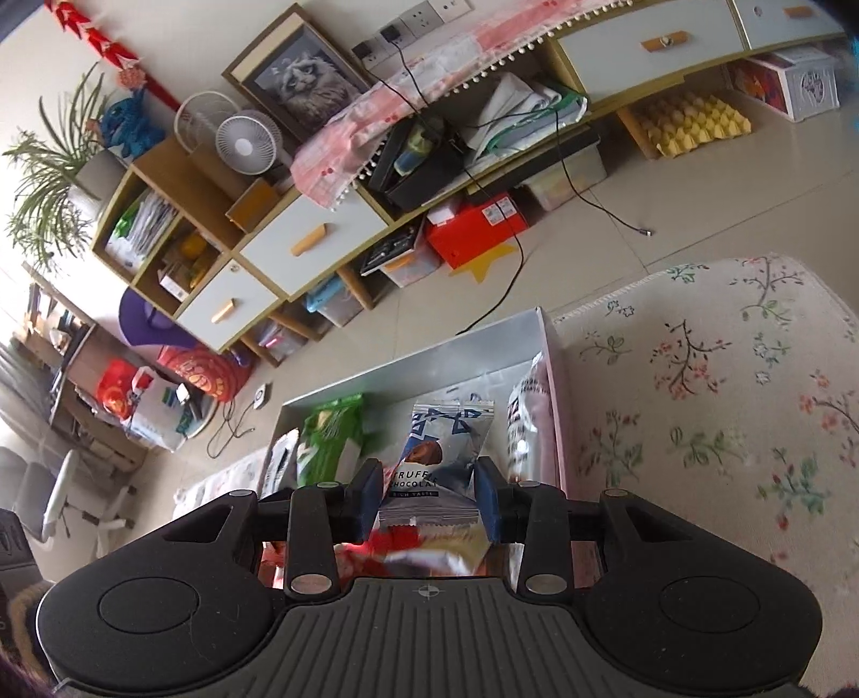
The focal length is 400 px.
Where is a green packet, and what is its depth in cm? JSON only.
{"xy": [332, 435], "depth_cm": 29.3}
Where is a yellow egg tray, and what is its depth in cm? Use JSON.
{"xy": [678, 124], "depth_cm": 72.0}
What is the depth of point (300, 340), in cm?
126.8
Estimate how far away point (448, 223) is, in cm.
90.2
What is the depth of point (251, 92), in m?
0.813
